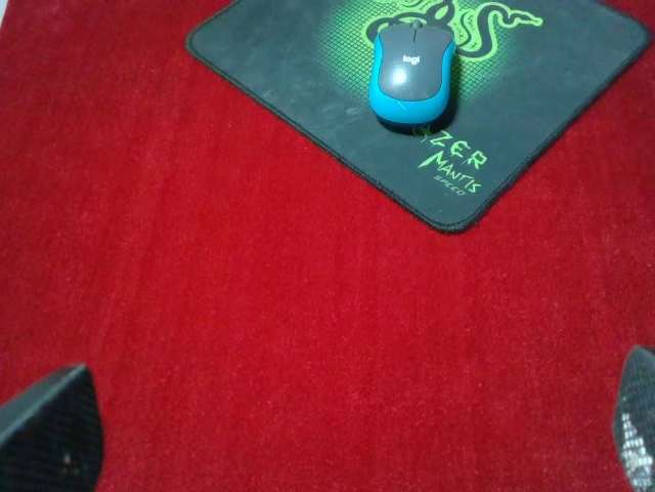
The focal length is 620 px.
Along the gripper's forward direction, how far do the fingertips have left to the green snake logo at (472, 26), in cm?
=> 41.1 centimeters.
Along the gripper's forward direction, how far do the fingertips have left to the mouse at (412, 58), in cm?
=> 33.5 centimeters.
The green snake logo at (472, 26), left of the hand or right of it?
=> Right.
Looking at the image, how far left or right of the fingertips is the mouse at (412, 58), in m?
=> 0.052 meters right.
